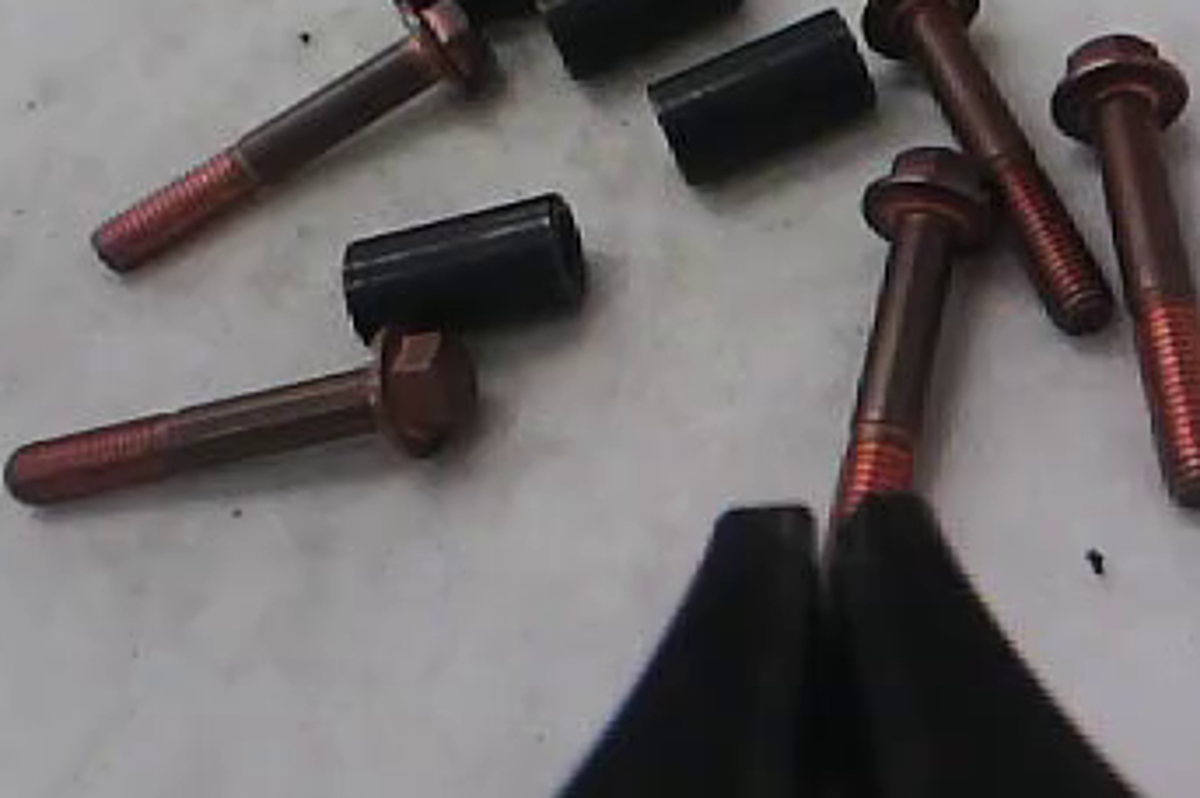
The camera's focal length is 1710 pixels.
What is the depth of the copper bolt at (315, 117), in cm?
28.6
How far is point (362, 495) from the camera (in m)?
0.251
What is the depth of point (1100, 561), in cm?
21.8
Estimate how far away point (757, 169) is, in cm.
27.6
